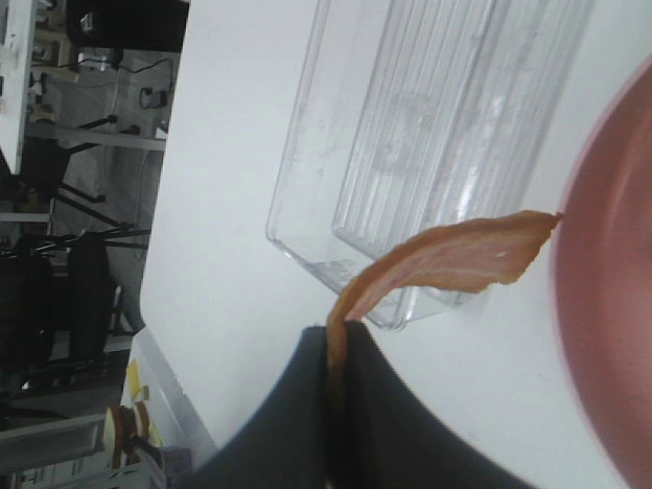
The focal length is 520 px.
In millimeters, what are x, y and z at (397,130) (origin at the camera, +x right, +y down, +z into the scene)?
(45, -71, 324)

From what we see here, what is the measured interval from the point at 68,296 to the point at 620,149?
3037mm

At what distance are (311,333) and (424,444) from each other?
0.045 meters

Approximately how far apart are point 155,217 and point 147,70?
3.238 meters

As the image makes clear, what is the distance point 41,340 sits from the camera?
2782mm

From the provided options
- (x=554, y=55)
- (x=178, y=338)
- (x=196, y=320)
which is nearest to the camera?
(x=554, y=55)

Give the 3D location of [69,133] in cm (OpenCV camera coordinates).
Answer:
(-137.2, -59.7, 280.0)

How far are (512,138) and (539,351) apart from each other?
4.09 inches

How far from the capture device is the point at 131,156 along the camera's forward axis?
12.220 ft

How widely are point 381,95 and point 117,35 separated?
1.235 meters

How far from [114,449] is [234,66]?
129.8 centimetres

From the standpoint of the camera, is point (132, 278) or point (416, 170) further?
point (132, 278)

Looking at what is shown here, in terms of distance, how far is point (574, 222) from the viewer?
0.207 metres

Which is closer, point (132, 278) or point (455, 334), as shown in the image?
point (455, 334)

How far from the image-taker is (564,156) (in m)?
0.240

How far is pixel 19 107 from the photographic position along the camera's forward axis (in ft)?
7.582

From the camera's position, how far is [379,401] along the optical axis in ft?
0.279

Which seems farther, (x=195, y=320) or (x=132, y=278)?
(x=132, y=278)

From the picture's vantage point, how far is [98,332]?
265.5 cm

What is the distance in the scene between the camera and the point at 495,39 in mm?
269

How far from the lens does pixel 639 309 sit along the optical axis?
20.6 cm

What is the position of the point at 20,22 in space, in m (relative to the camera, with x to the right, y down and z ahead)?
(-1.387, -1.009, 2.359)

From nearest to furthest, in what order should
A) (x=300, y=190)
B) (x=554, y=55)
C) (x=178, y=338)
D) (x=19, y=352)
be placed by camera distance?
(x=554, y=55)
(x=300, y=190)
(x=178, y=338)
(x=19, y=352)
